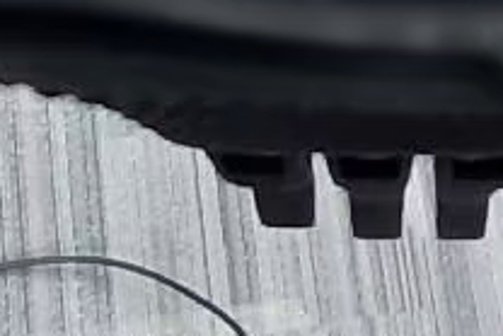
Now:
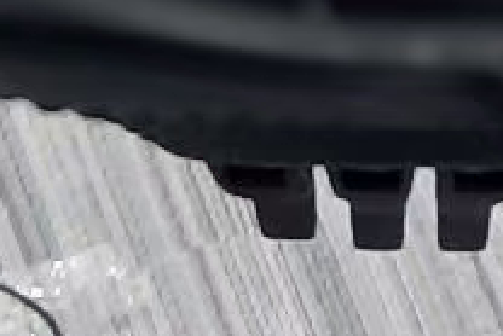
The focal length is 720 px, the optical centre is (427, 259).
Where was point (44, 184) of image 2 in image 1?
[262, 239]
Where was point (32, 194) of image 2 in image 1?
[251, 245]
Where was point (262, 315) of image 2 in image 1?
out of view
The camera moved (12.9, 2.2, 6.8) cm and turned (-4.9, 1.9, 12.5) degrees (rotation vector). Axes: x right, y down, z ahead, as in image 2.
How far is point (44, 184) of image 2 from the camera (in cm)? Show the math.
Same point in image 1: (262, 239)
Lens distortion: small
Without the rotation = (262, 239) rotated by (4.9, -1.9, -12.5) degrees = (229, 217)
Parallax in x = 229 - 44 = 185 px
Pixels from centre = 229 - 427 = -198 px
Depth = (focal length * move right - pixels from centre * move ahead) / parallax = (720 * 12.9 - (-198) * 6.8) / 185 = (9288 - (-1346.4)) / 185 = 10634.4 / 185 = 57.5 cm
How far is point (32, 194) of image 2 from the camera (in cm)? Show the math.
Same point in image 1: (251, 245)
Lens distortion: small
Without the rotation = (251, 245) rotated by (4.9, -1.9, -12.5) degrees = (219, 225)
Parallax in x = 219 - 32 = 187 px
Pixels from centre = 219 - 427 = -208 px
Depth = (focal length * move right - pixels from centre * move ahead) / parallax = (720 * 12.9 - (-208) * 6.8) / 187 = (9288 - (-1414.4)) / 187 = 10702.4 / 187 = 57.2 cm
